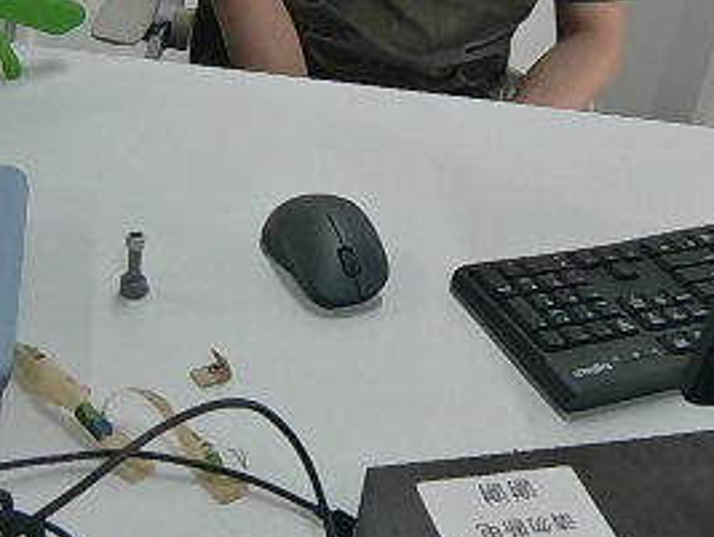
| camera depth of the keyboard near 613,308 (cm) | 80.2 |
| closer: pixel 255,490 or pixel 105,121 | pixel 255,490 |
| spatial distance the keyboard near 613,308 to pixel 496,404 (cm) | 12.5 |
